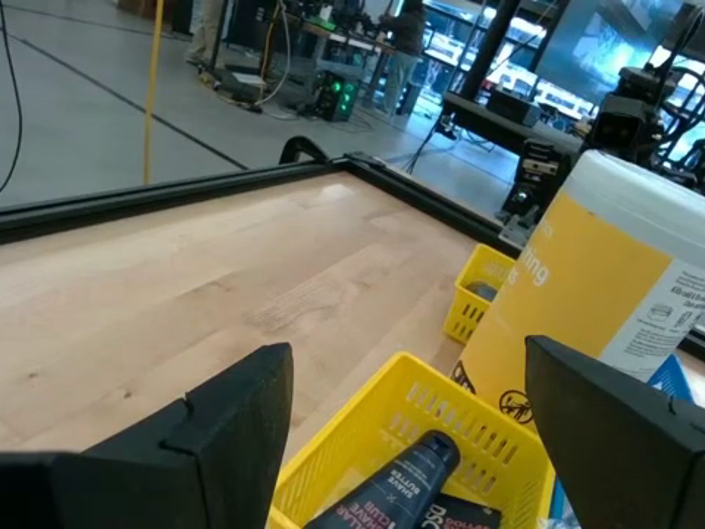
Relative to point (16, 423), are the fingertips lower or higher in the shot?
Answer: Higher.
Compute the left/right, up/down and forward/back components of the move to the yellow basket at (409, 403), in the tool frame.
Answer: Right 2.0 cm, then down 13.5 cm, then forward 17.0 cm.
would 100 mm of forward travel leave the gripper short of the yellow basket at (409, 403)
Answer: Yep.
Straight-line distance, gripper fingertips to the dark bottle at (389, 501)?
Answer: 18.1 cm.
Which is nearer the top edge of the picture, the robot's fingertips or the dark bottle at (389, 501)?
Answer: The robot's fingertips.
